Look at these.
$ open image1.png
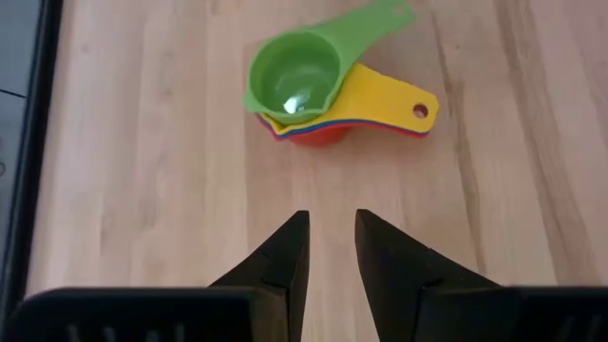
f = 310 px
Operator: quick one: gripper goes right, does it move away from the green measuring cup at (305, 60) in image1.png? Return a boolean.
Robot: true
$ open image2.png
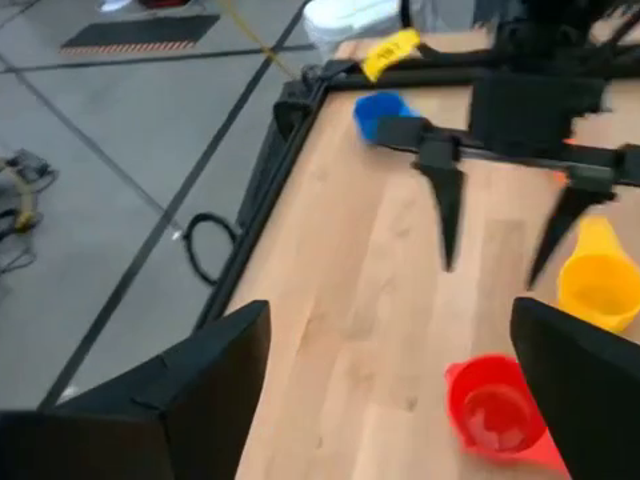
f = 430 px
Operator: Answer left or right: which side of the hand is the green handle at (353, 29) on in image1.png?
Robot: right
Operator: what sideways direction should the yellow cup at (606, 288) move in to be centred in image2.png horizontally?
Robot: left
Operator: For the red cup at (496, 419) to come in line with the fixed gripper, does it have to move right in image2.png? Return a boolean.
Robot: false
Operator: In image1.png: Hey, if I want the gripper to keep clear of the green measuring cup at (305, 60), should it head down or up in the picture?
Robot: down
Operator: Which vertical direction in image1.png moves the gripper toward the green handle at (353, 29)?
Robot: up
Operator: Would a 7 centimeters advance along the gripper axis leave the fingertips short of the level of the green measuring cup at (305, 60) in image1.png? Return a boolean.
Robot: true
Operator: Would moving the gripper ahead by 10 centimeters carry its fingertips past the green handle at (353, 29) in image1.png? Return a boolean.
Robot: false
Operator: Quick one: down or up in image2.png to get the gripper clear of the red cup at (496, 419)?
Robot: up
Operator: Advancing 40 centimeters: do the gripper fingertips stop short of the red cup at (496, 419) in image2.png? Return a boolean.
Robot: false
